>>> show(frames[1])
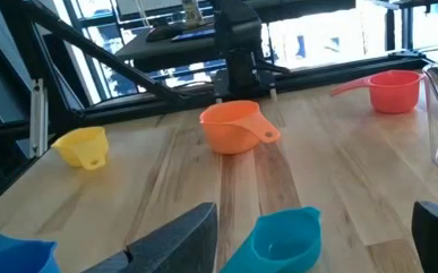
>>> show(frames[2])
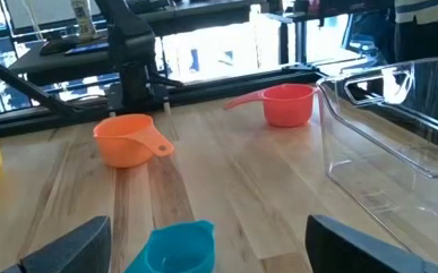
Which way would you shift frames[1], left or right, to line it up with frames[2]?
Left.

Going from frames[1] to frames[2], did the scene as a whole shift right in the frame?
No.

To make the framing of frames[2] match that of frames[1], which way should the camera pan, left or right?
Left.

